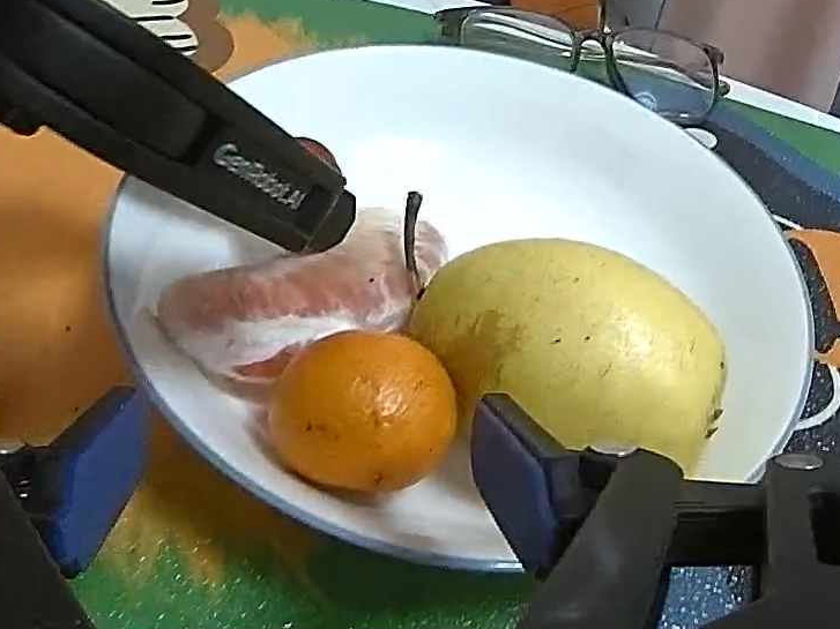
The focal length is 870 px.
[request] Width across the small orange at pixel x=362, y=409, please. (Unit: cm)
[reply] Roughly 4.3 centimetres.
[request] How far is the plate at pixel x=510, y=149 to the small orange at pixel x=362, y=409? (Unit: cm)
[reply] Roughly 14.9 centimetres.
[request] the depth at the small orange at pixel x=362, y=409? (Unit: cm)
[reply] Roughly 18.4 centimetres.
